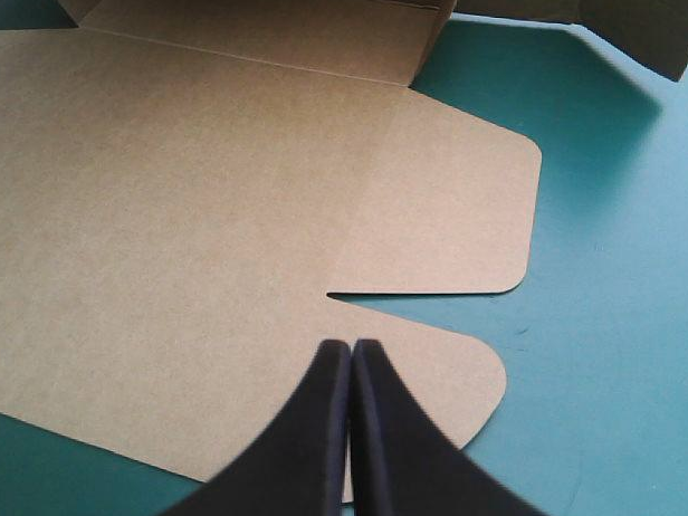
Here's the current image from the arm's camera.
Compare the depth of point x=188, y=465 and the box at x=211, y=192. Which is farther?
the box at x=211, y=192
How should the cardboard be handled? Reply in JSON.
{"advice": "Grip a flap by its edge and fold gently along the crease, without crushing or tearing it."}
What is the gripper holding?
Nothing
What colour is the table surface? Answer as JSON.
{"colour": "teal"}
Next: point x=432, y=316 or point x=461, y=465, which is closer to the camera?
point x=461, y=465
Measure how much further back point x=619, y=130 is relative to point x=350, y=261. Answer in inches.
approx. 2.5 in
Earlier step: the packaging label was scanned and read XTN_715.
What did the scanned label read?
XTN_715
